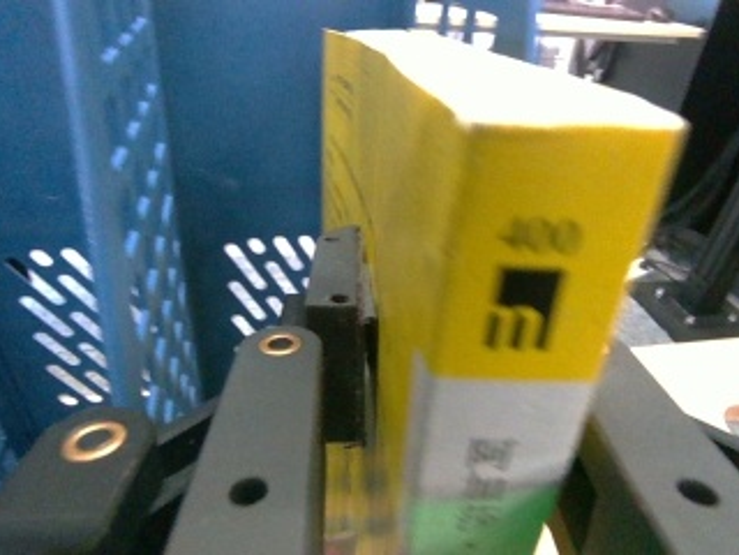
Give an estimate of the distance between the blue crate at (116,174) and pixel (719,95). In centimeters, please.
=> 166.6 cm.
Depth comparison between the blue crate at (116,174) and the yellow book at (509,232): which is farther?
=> The blue crate.
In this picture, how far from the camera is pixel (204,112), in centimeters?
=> 18.1 cm.
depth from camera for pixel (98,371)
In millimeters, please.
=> 232 mm.
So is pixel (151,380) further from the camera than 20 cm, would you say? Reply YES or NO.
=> NO.
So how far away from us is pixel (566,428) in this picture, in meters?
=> 0.057 m.
